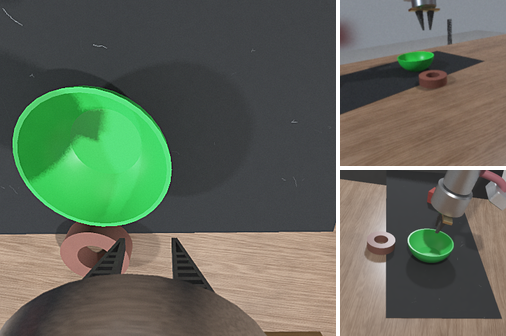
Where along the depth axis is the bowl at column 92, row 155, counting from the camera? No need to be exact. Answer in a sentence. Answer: Its depth is about 21 cm.
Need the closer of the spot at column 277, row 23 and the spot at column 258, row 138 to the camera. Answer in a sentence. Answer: The closer one is the spot at column 277, row 23.
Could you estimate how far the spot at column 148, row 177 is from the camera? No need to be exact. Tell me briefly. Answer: About 21 cm.
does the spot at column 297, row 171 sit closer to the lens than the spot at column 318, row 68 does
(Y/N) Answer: N.
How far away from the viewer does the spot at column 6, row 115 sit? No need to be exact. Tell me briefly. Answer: 20 cm from the camera.
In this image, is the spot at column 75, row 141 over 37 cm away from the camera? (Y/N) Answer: N.
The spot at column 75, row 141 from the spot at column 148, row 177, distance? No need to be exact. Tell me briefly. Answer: 6 cm or so.
